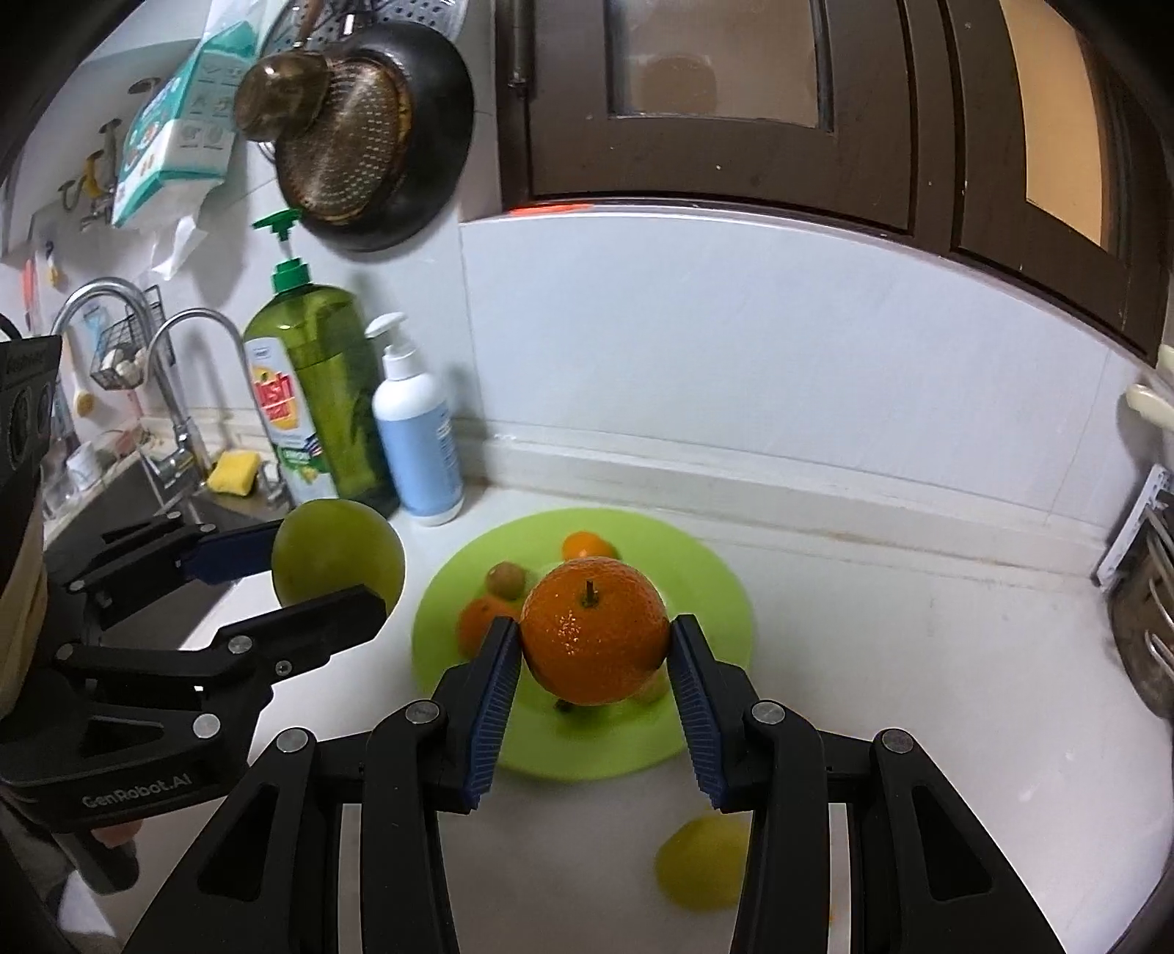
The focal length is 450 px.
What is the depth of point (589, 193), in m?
0.325
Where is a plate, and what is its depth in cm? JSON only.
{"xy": [625, 737], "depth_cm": 22.2}
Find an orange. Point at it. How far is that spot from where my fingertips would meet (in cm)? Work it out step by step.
Where the fingertips would meet: at (596, 629), depth ≈ 12.9 cm
Orange: at (593, 617), depth ≈ 10.6 cm
Ahead = object depth - fingertip depth = 10.6 - 12.9 = -2.3 cm
Right of the fingertips ≈ -0.1 cm
Down from the fingertips ≈ -0.9 cm
Straight-line distance = √(ahead² + right² + down²) = √((-2.3)² + (-0.1)² + (-0.9)²) = 2.5 cm
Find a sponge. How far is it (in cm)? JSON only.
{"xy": [234, 475], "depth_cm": 46.3}
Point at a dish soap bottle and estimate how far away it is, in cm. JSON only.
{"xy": [312, 362], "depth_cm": 28.5}
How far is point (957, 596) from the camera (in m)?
0.292
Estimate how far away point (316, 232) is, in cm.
30.2
